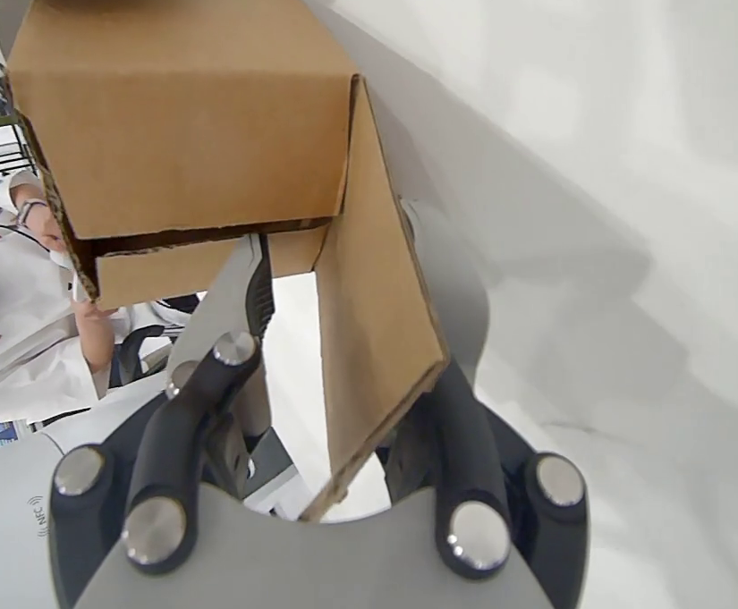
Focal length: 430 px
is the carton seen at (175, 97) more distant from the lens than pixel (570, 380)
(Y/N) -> N
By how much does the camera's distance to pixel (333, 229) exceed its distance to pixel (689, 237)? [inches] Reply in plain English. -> Depth-wise, pixel (333, 229) exceeds pixel (689, 237) by 1.8 in.
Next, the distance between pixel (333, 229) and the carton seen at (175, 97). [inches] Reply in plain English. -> Measured point to point, pixel (333, 229) and the carton seen at (175, 97) are 2.3 in apart.
